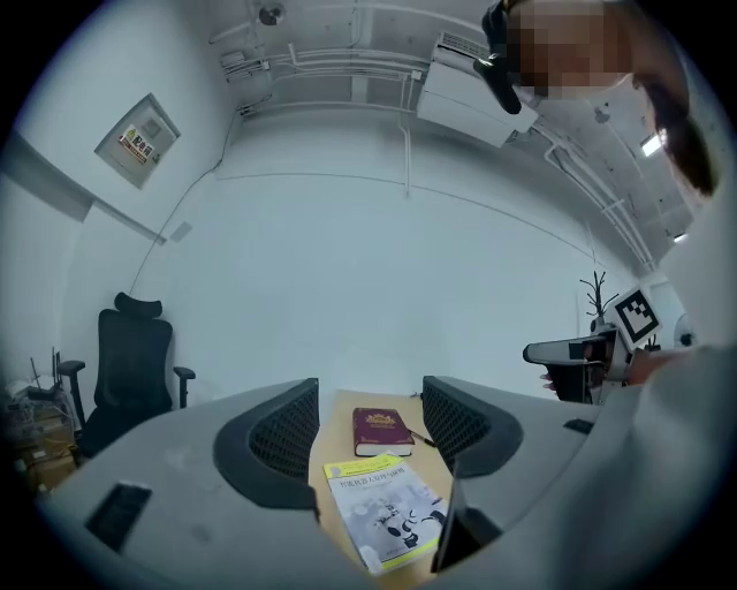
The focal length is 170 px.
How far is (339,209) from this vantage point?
3.435 feet

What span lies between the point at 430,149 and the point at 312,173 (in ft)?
3.434

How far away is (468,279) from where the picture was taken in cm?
102.3

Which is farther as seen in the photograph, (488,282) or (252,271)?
(488,282)

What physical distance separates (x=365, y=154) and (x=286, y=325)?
4.487 ft

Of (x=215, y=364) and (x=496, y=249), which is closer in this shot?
(x=215, y=364)

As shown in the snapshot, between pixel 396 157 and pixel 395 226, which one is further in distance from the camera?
pixel 396 157

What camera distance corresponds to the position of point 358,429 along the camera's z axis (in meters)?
0.423

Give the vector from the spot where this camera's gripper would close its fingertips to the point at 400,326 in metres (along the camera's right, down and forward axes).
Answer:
(0.146, 0.126, 0.824)

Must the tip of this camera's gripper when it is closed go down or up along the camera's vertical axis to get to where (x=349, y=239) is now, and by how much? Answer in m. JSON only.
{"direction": "up", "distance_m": 0.383}

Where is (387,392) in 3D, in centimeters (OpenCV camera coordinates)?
(8.3, 52.9, 86.0)

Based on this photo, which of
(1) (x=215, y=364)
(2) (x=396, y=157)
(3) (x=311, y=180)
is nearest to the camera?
(1) (x=215, y=364)

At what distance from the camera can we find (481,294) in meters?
1.011

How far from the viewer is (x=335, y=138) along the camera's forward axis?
3.871 feet

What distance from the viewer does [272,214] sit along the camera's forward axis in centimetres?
101.0

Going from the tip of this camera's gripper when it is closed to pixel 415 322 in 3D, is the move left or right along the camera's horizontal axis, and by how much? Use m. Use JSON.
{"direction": "right", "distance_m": 0.232}

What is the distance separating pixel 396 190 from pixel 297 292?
37.16 inches

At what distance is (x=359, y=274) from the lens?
97.3cm

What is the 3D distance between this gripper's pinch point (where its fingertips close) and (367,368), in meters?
0.840

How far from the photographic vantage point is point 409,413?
25.60 inches

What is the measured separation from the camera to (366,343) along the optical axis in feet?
2.961

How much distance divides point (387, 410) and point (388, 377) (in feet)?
1.026

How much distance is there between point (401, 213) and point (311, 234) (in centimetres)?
58.9

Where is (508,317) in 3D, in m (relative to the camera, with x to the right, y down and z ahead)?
(0.921, 0.159, 0.997)

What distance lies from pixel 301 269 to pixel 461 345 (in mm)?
1033

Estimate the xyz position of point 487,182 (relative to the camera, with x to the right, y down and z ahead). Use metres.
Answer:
(1.030, -0.994, 1.227)

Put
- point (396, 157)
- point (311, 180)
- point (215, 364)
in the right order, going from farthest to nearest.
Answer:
1. point (396, 157)
2. point (311, 180)
3. point (215, 364)
